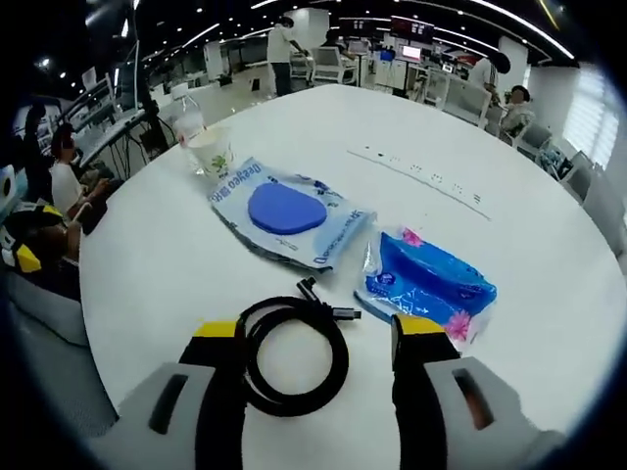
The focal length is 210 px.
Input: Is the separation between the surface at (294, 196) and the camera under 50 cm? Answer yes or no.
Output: yes
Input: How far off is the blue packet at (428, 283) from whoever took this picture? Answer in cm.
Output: about 17.0 cm
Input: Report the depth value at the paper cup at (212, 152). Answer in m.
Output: about 0.261 m
